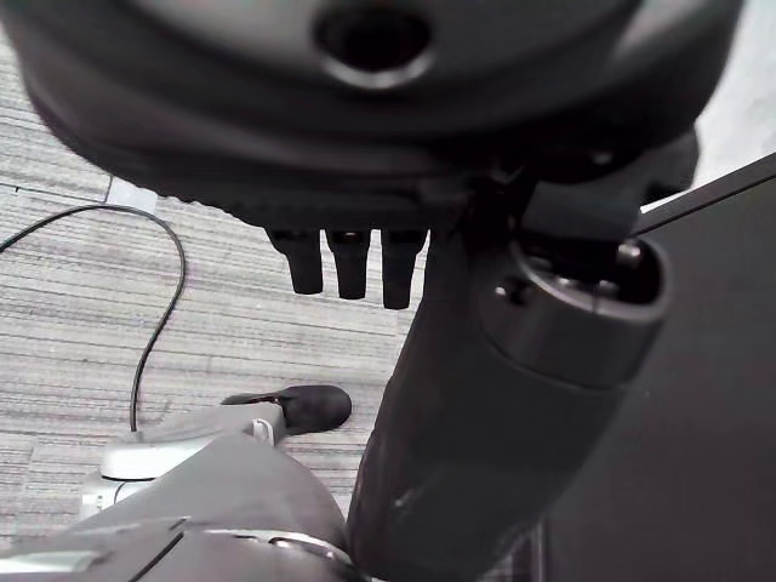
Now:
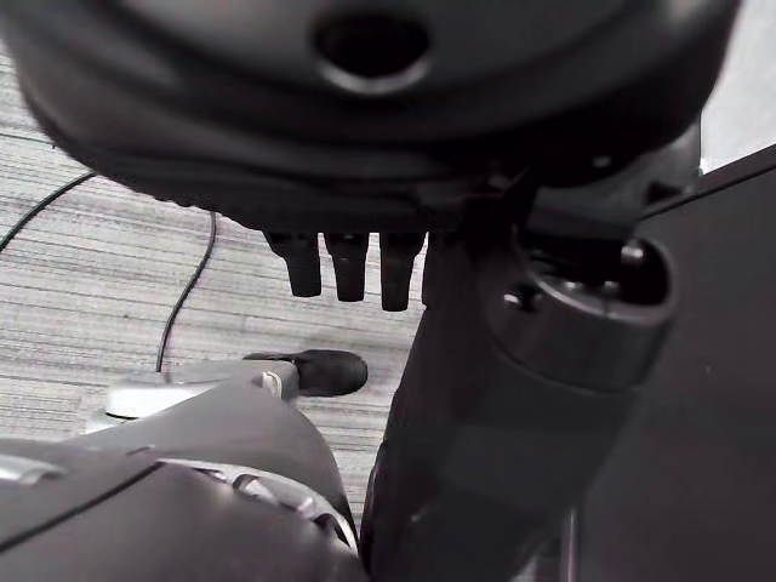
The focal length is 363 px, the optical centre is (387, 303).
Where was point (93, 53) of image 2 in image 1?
on the gripper
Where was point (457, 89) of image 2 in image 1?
on the gripper
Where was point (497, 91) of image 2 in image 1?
on the gripper
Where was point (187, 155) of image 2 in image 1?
on the gripper
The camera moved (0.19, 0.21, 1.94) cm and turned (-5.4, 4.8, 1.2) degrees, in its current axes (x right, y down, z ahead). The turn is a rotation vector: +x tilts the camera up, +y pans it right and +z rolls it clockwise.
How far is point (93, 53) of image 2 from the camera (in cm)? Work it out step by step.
In image 1: it moves with the camera, so can't triangulate
Depth by eye: about 3.8 cm
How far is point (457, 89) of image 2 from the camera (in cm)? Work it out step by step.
In image 1: it moves with the camera, so can't triangulate
Depth by eye: about 4.3 cm
